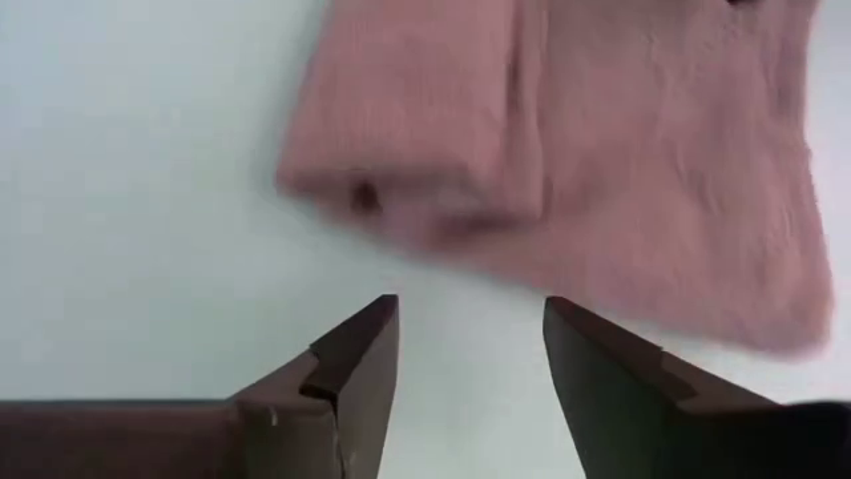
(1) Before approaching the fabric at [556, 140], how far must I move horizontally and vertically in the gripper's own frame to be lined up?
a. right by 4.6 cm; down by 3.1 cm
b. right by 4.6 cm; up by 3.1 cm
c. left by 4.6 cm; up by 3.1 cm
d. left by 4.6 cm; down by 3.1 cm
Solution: b
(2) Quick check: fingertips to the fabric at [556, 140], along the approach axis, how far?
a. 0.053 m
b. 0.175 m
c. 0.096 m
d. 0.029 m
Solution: c
